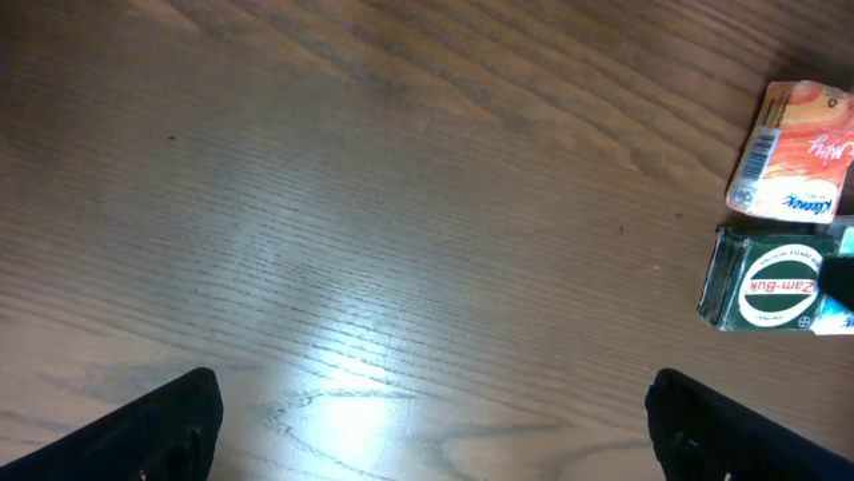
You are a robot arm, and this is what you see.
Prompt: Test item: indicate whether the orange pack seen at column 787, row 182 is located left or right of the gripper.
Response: Pretty sure it's right.

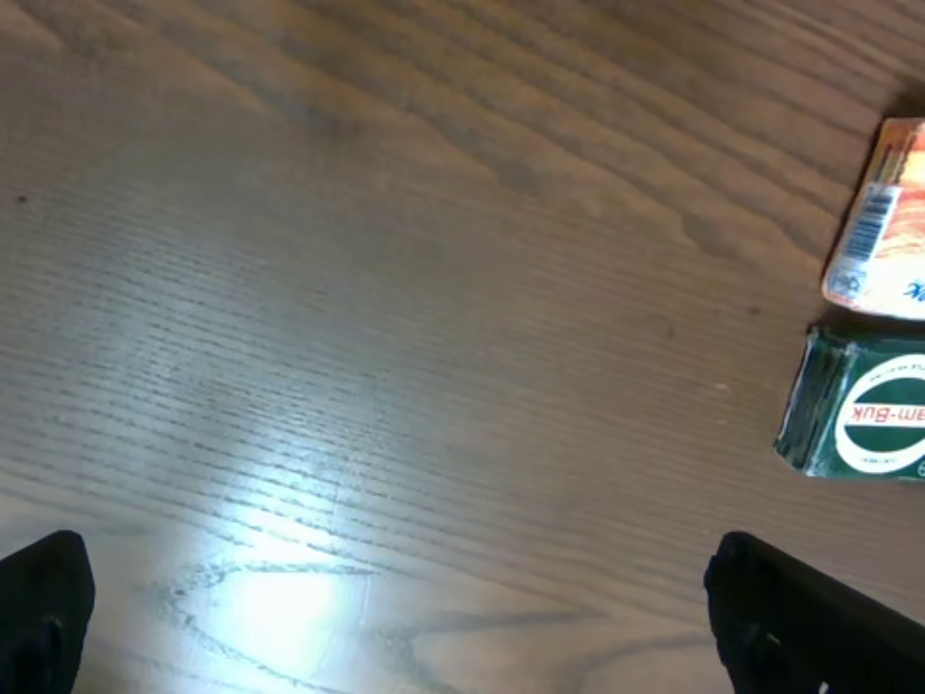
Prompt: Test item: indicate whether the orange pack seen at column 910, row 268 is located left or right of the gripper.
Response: Pretty sure it's right.

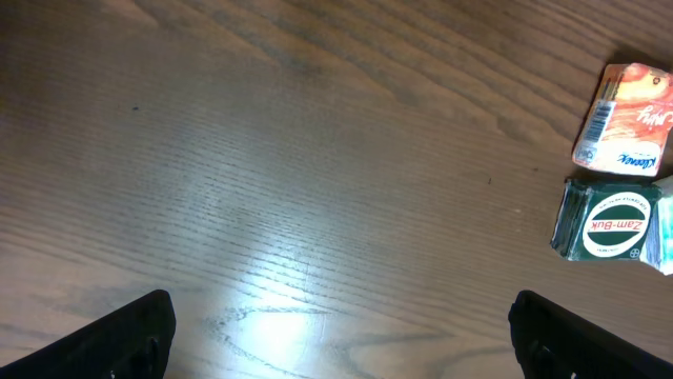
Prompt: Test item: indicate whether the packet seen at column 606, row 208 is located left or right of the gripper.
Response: Pretty sure it's right.

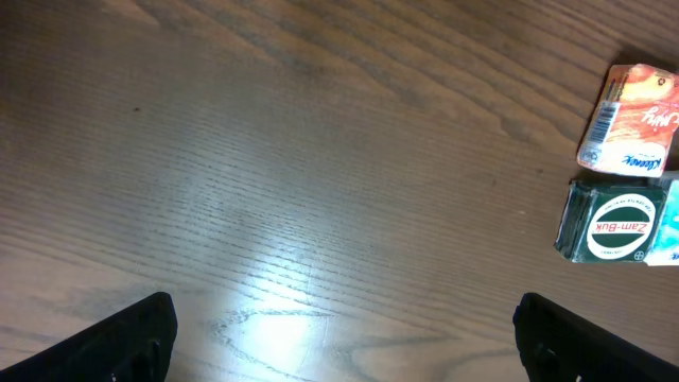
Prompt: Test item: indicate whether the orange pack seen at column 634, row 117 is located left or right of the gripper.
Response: Pretty sure it's right.

